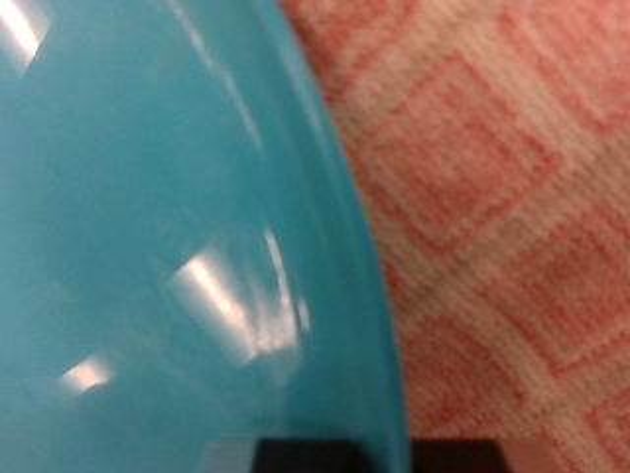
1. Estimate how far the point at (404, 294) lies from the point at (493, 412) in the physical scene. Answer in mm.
19
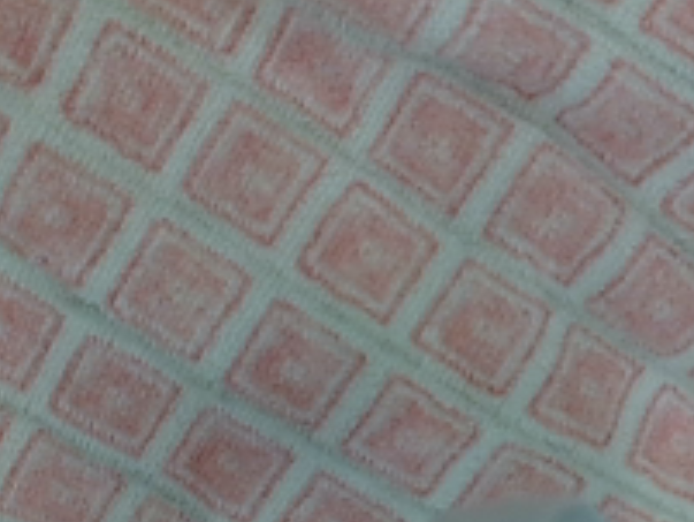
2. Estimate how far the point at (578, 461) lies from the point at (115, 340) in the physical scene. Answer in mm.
80
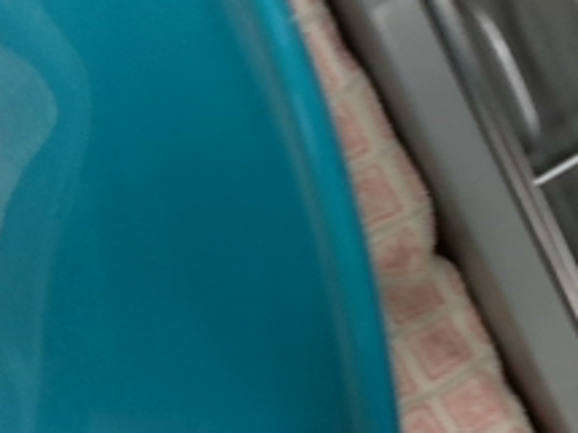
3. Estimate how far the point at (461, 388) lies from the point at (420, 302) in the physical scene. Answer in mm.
31
